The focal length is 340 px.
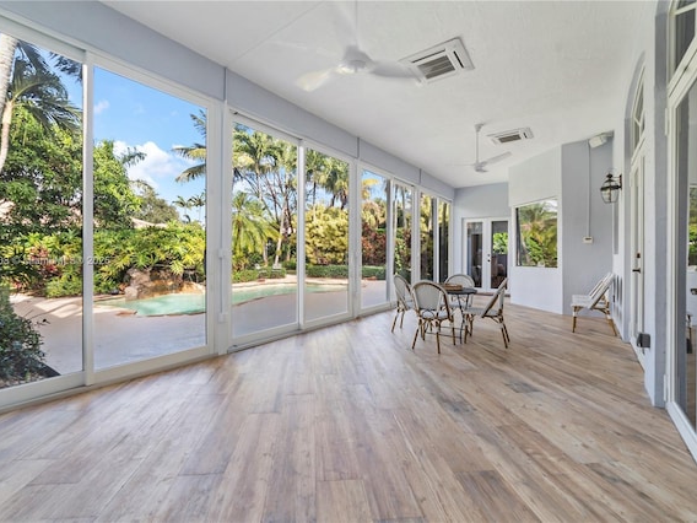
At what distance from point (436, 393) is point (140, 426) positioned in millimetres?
2152

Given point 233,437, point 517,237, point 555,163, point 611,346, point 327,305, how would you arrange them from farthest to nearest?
point 517,237, point 555,163, point 327,305, point 611,346, point 233,437

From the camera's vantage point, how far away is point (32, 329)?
2.65 m

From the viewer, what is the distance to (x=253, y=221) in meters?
4.44

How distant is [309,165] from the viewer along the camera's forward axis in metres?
5.23

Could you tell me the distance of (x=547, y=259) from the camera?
704 centimetres

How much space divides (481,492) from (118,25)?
4348 mm

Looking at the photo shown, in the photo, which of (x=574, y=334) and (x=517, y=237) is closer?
(x=574, y=334)

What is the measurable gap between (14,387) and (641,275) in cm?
578

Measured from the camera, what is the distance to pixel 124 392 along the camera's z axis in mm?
2812

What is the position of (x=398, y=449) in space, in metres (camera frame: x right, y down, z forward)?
(0.28, 1.07, 1.96)

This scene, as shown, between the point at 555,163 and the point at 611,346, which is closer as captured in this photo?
the point at 611,346

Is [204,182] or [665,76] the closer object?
[665,76]

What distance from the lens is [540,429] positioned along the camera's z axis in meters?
2.21

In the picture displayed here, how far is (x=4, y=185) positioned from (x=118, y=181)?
777mm

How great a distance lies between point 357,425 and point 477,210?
882 centimetres

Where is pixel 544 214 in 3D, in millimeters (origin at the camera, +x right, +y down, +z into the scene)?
(4022, -973, 7101)

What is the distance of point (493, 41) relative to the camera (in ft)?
11.0

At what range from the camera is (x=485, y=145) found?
6473 mm

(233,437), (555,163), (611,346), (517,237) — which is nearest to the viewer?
(233,437)

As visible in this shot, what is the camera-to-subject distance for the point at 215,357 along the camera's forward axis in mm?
3796

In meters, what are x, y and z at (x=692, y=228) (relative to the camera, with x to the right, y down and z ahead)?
(2.04, -0.19, 2.06)

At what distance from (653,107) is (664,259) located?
1.14m
